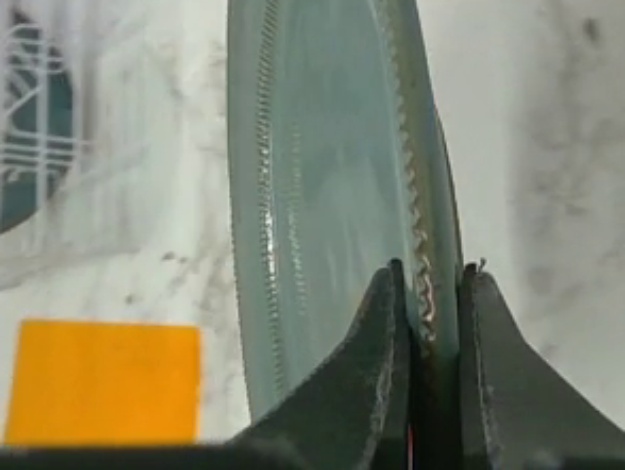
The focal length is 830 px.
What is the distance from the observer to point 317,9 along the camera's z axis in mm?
221

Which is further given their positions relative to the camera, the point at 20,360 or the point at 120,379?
the point at 20,360

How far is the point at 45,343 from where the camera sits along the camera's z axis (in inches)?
29.59

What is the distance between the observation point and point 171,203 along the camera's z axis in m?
0.603

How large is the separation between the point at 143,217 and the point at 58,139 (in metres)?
0.133

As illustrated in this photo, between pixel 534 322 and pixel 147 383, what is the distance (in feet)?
1.102

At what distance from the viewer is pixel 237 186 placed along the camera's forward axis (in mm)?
292

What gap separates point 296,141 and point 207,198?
31.6 cm

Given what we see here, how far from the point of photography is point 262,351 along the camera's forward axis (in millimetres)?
287

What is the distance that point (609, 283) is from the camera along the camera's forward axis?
31.6 centimetres

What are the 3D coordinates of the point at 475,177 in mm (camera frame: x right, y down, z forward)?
(75, -26, 376)

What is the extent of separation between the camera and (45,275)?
77.0cm

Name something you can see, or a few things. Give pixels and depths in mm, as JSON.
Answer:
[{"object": "plate", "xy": [311, 88], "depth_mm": 237}]

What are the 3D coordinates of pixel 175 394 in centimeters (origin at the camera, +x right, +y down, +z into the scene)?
(-8.7, 10.3, 57.3)

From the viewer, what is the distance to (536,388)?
0.090 meters

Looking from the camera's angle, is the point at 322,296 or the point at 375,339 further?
the point at 322,296

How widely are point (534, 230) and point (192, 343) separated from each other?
0.930ft

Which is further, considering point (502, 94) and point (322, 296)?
point (502, 94)
